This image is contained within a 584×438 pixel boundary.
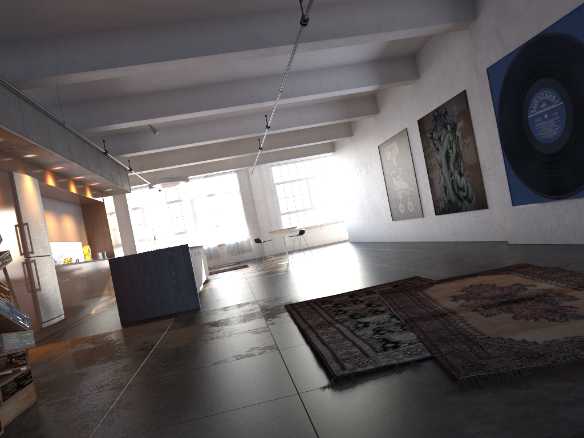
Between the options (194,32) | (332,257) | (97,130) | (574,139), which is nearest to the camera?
(574,139)

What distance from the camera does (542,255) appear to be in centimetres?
603

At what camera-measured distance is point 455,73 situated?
905 cm

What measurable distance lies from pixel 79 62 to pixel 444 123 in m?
6.45

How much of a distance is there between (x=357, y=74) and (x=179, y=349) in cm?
748

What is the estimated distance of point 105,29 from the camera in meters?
6.73

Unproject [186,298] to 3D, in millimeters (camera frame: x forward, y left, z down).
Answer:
(7432, 1872, 1008)

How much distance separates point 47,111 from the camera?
745 cm

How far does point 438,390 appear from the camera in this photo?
7.72 feet

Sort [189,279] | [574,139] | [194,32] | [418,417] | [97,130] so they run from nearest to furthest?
[418,417]
[574,139]
[194,32]
[189,279]
[97,130]

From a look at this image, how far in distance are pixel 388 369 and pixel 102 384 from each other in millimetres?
2242

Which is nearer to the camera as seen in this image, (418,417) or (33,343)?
(418,417)

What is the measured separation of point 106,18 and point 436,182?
22.8 feet

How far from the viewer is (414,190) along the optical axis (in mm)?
11993

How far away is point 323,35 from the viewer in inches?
287

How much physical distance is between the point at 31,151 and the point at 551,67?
721 centimetres

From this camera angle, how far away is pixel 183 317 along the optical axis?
21.9 feet

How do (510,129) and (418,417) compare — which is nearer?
(418,417)

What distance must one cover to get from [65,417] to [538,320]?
297cm

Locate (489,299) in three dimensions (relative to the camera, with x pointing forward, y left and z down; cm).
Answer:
(401, -139, 55)

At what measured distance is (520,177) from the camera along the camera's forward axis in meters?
7.31

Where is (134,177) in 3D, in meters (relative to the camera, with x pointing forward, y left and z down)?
(17.89, 6.35, -1.88)

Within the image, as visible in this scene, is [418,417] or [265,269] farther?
[265,269]
